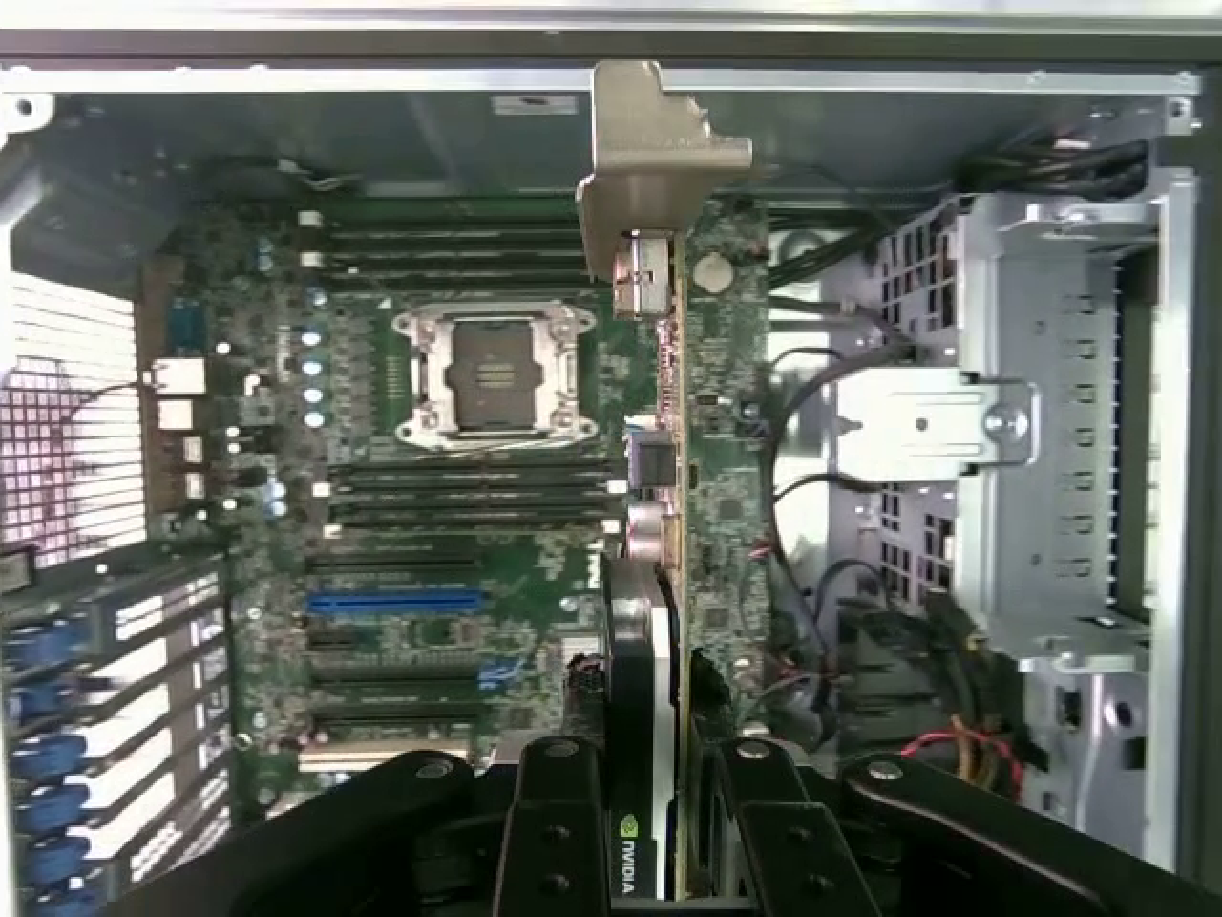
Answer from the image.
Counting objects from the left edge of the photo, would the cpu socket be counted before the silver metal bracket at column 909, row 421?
Yes

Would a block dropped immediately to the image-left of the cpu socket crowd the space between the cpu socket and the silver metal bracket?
No

